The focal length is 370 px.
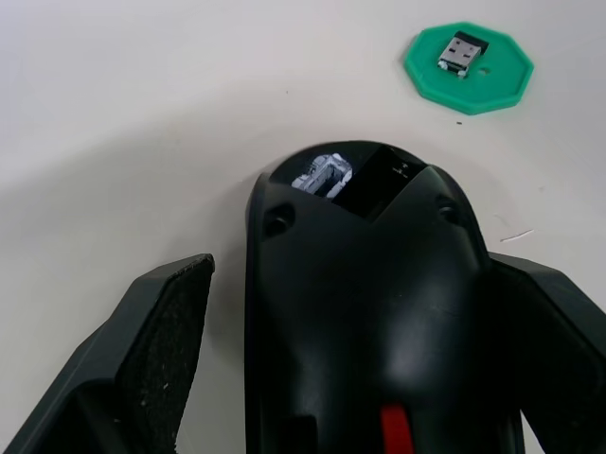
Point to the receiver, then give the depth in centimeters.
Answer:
(463, 52), 15.0 centimeters

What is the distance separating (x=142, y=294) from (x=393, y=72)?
5.52 inches

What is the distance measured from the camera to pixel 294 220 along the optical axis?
0.289ft

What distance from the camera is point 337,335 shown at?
7.8 cm

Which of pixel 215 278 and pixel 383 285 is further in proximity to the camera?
pixel 215 278

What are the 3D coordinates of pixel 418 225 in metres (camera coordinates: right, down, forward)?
(0.028, 0.000, 0.090)

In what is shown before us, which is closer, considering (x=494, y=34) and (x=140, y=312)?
(x=140, y=312)

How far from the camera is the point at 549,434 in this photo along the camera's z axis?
0.07 metres

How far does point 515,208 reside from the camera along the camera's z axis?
0.12m

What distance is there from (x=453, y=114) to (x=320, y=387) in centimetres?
11.9

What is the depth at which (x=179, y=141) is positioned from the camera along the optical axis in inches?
5.60

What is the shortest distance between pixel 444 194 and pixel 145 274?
0.08m

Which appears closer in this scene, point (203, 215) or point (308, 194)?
point (308, 194)

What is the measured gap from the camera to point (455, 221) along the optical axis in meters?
0.09

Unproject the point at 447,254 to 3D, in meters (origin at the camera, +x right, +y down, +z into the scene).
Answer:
(0.033, 0.007, 0.086)

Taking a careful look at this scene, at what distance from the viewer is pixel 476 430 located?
7.4 cm

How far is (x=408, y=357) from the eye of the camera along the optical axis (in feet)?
0.25
